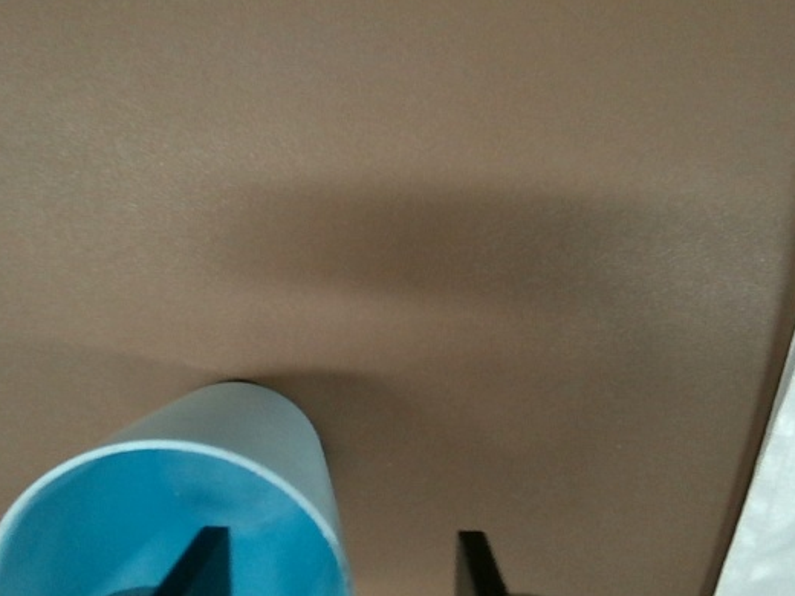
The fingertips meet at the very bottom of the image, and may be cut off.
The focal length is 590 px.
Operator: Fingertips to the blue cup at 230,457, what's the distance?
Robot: ~68 mm
